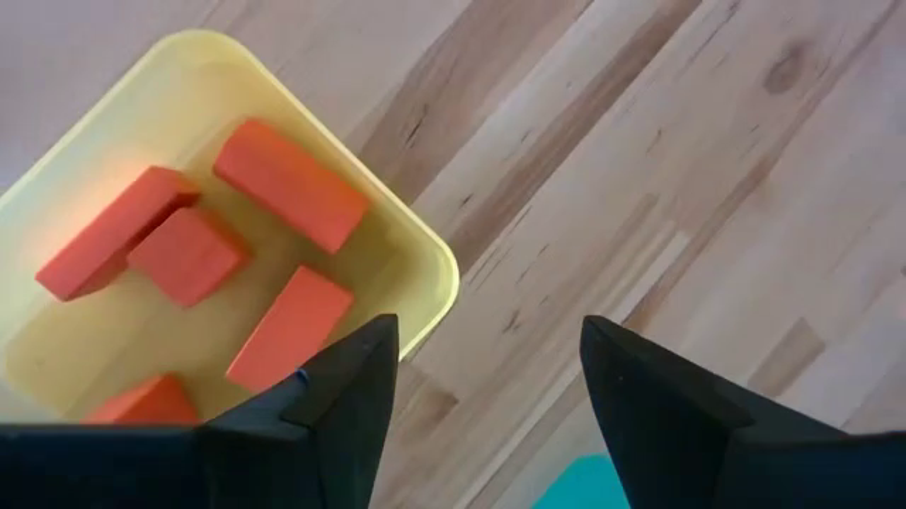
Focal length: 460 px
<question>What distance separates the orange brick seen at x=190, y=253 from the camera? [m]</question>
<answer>approximately 0.177 metres</answer>
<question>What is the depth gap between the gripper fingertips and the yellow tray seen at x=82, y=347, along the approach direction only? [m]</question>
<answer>approximately 0.081 metres</answer>
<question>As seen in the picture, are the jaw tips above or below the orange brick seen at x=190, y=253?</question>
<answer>below</answer>
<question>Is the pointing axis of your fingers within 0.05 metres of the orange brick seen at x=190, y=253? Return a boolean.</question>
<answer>false</answer>
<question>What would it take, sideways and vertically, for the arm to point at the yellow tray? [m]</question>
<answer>0.179 metres left / 0.052 metres down</answer>
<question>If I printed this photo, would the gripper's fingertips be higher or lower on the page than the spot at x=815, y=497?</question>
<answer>higher</answer>
